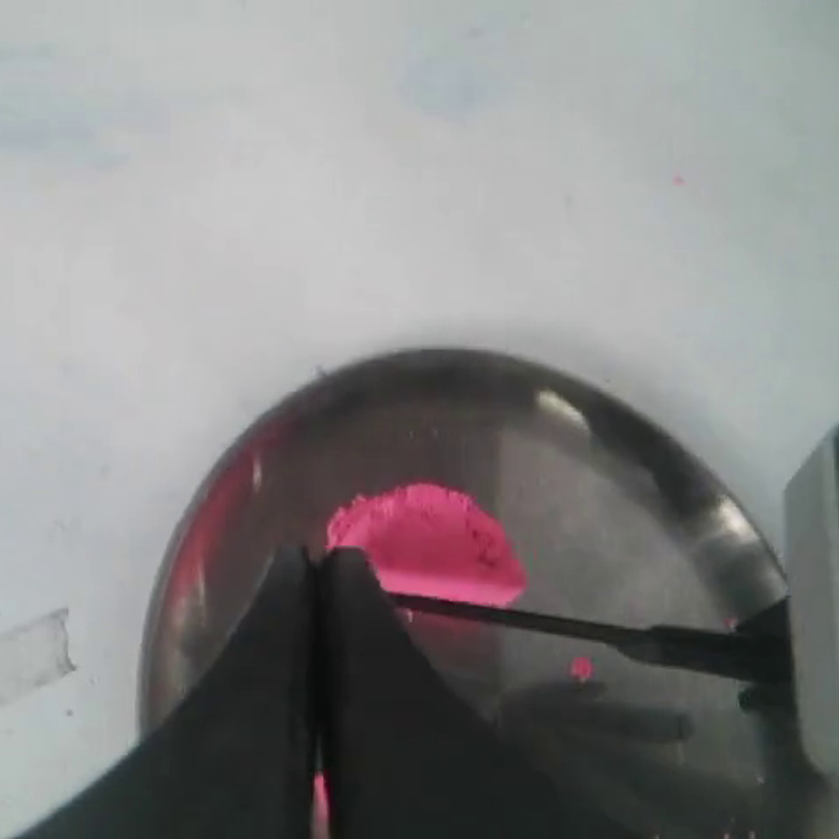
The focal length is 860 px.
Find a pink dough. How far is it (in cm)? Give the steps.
Location: (432, 542)
Endpoints: (327, 527), (511, 551)
Apparent size = sqrt((511 - 327)^2 + (551 - 527)^2) = 186 px
True size: about 6.7 cm
Distance = focal length * true size / apparent size = 860 * 6.7 / 186 = 31.0 cm
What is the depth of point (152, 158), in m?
0.384
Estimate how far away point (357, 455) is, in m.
0.338
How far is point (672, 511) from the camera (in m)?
0.359
